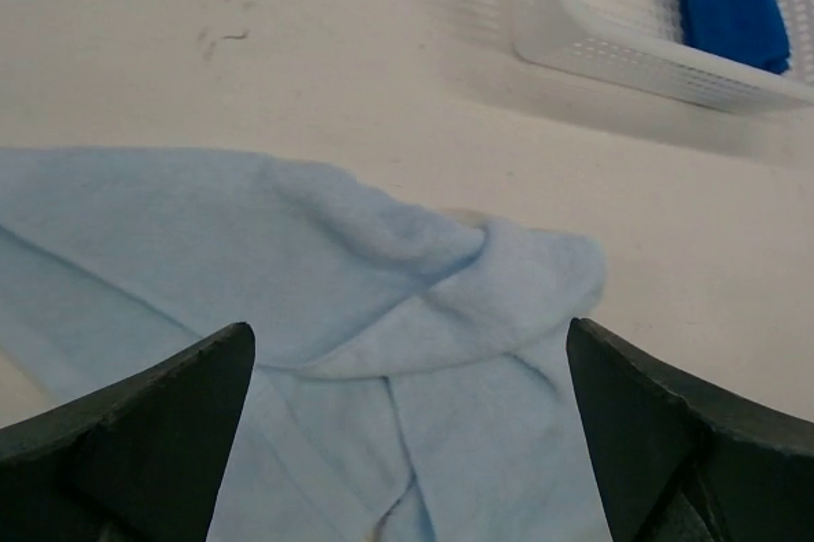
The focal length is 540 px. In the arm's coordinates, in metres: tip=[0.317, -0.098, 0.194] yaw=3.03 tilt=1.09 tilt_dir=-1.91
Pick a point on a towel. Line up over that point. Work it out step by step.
Towel: pixel (409, 409)
Going straight down, the gripper lands at: (297, 337)
Gap right in the image ≈ 0.071 m
Gap up in the image ≈ -0.044 m
Image right, in the arm's axes = (cos(yaw), sin(yaw)) = (cos(3.03), sin(3.03)) = (-0.994, 0.111)
Image up, in the arm's axes = (-sin(yaw), cos(yaw)) = (-0.111, -0.994)
Move = gap right · image right + gap up · image up = 0.071 · (-0.994, 0.111) + (-0.044) · (-0.111, -0.994) = (-0.066, 0.052) m
Goal = tip + move = (0.317, -0.098) + (-0.066, 0.052) = (0.251, -0.046) m
Distance to move = √((-0.066)² + 0.052²) = 0.084 m
Already lined up (within 0.02 m)? 0.084 ≥ 0.02, so no
